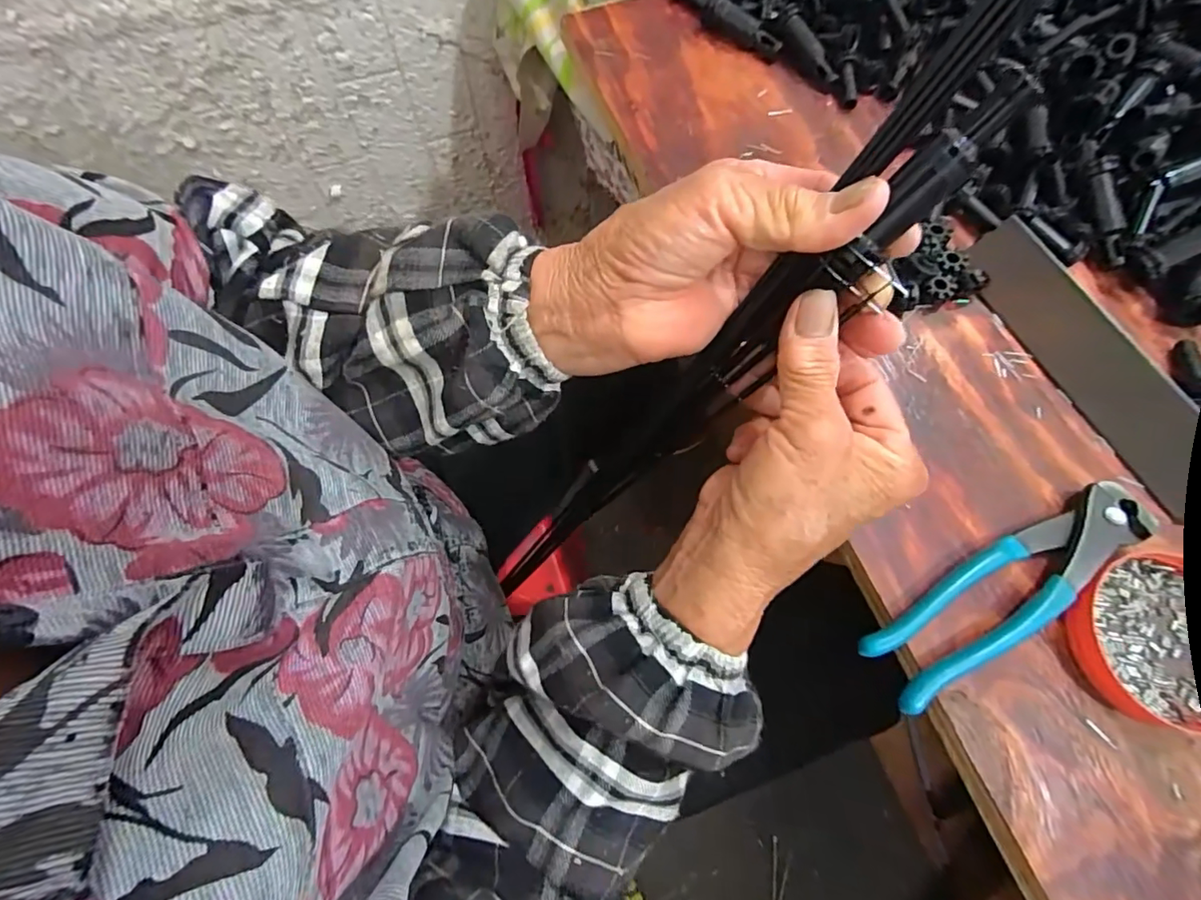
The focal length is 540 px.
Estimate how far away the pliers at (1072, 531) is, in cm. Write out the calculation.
Opposite edges: (898, 703), (1157, 521)
Actual size across the line of sight ≈ 15.8 cm
Size in pixels = √((1157 - 898)² + (703 - 521)²) = 317 px
Distance from the camera = focal length × actual size / size in pixels = 540 × 15.8 / 317 = 26.9 cm
